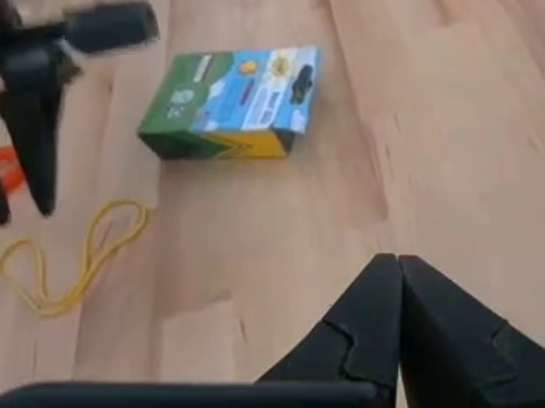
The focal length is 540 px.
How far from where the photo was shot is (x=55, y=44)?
0.263 meters

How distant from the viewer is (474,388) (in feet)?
0.188

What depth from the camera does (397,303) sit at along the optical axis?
0.080 meters

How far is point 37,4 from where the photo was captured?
1.898 ft

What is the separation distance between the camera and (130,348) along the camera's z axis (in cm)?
30.5

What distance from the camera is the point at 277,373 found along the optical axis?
63 mm

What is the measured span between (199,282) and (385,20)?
224 mm

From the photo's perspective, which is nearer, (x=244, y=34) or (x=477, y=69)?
(x=477, y=69)

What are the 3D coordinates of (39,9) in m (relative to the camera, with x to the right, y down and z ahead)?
(-0.229, -0.195, 0.570)

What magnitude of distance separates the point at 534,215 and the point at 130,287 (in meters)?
0.227

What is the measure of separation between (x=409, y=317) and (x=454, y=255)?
19.1 centimetres

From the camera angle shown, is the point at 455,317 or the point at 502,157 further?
the point at 502,157

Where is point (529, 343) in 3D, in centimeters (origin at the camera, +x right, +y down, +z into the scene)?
(3.3, 1.8, 6.5)

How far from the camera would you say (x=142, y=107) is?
16.61 inches

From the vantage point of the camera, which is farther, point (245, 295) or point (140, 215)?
point (140, 215)

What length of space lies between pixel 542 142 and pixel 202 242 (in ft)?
0.661

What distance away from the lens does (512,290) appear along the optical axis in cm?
24.1

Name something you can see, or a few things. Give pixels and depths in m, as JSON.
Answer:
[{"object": "green box", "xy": [230, 104], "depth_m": 0.346}]
